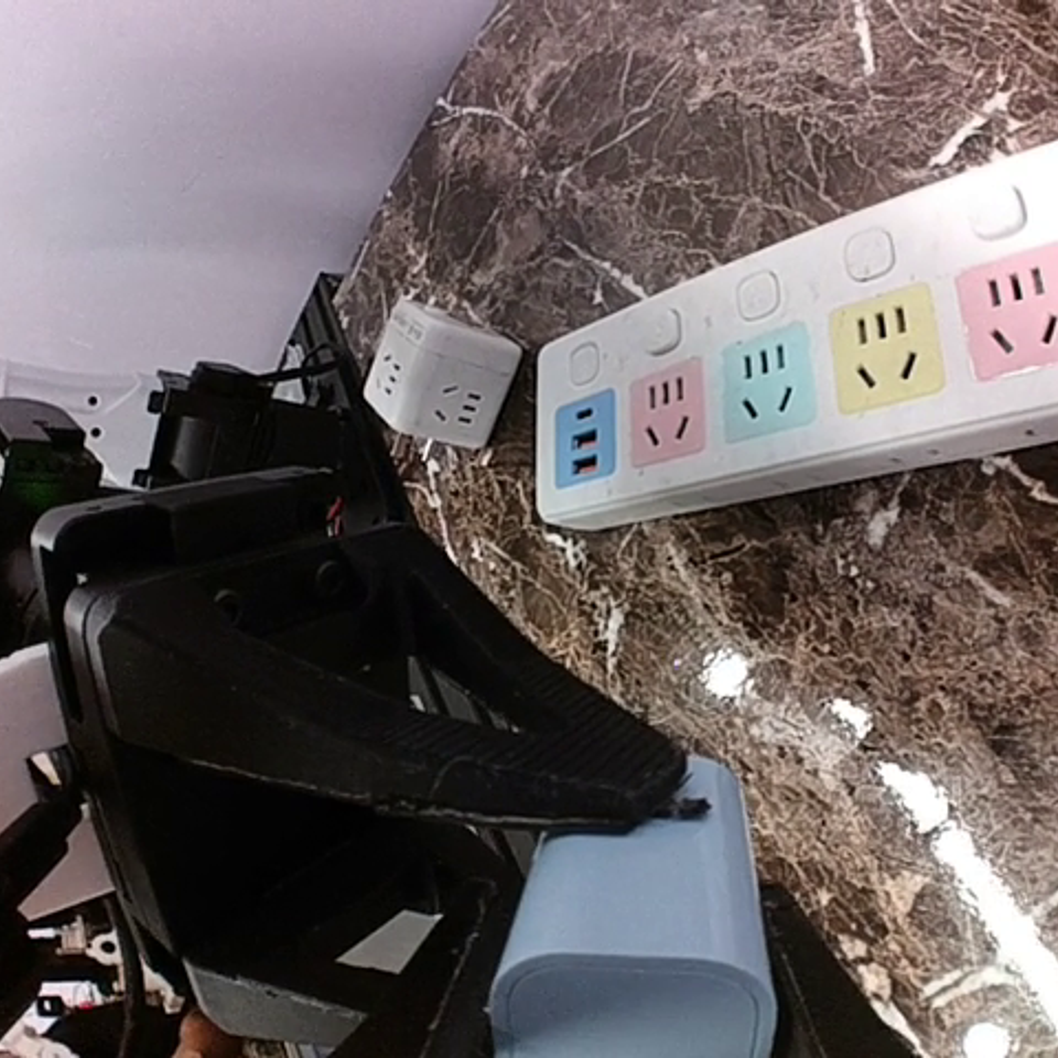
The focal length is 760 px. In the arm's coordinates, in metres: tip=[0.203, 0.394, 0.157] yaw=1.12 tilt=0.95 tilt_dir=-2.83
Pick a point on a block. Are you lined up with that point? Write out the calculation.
Block: pixel (633, 937)
Spot straight below the gripper: (976, 772)
Error right in the image: about 0.022 m (as if seen from straight overhead; perspective puts the point's pixel left of the landing spot)
Error up in the image: about 0.008 m (as if seen from straight overhead; perspective puts the point's pixel below the landing spot)
Image right, in the arm's axes = (cos(yaw), sin(yaw)) = (cos(1.12), sin(1.12)) = (0.436, 0.900)
Image up, in the arm's axes = (-sin(yaw), cos(yaw)) = (-0.900, 0.436)
Move = error right * image right + error up * image up = 0.022 * (0.436, 0.900) + 0.008 * (-0.900, 0.436) = (0.002, 0.023) m
Target = tip + move = (0.203, 0.394) + (0.002, 0.023) = (0.205, 0.417) m
Distance to move = sqrt(0.002^2 + 0.023^2) = 0.023 m
Lined up (within 0.02 m)? 0.023 >= 0.02, so no
